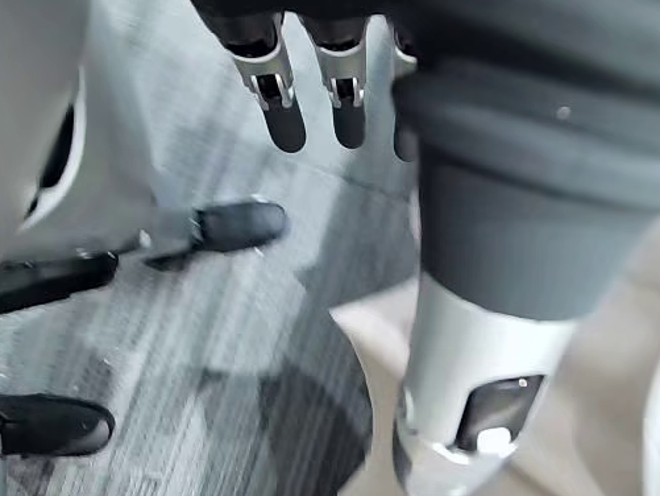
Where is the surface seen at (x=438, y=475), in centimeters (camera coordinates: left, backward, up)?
(-2.3, -8.3, -4.8)

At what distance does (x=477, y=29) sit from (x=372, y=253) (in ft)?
1.893

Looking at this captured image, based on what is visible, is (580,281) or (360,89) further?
(360,89)

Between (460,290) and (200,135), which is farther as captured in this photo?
(200,135)

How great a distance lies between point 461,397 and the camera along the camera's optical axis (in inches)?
2.81

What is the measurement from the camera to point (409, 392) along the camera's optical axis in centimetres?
8.2

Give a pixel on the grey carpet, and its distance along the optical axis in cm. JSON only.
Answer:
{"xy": [178, 309], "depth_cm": 57.1}

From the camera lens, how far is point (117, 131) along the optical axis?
0.651ft

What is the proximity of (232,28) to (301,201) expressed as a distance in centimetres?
48.7

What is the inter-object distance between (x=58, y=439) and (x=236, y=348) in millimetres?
219

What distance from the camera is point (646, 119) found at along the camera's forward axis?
0.149 feet

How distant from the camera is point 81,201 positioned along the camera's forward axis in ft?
0.640

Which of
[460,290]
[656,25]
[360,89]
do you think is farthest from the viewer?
[360,89]

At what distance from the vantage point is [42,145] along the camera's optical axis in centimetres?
14.2

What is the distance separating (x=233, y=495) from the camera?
22.75 inches

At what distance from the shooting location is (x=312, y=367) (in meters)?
0.604

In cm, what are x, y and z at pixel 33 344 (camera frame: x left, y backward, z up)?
(37.0, -54.7, -12.1)

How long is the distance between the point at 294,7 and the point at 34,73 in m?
0.089
